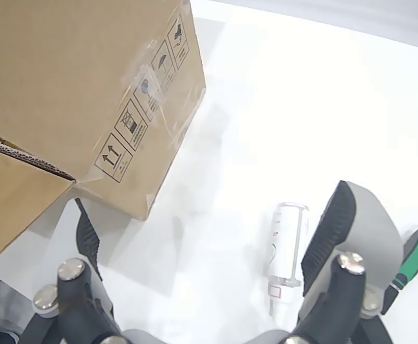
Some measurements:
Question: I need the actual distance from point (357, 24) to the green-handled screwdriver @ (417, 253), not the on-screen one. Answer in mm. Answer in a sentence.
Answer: The straight-line distance between point (357, 24) and the green-handled screwdriver @ (417, 253) is 1409 mm.

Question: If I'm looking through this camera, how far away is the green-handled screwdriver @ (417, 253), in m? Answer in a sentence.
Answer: Along the camera's viewing axis, the green-handled screwdriver @ (417, 253) is 0.271 m out.

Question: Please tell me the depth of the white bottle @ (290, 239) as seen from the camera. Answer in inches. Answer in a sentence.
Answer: From the viewpoint of this photo, the white bottle @ (290, 239) is 11.2 in away.

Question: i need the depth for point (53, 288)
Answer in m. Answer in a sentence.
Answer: Point (53, 288) appears at a camera distance of 0.080 m.

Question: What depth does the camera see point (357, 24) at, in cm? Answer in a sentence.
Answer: From the viewpoint of this photo, point (357, 24) is 124.9 cm away.

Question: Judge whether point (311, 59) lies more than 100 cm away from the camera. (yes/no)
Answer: no

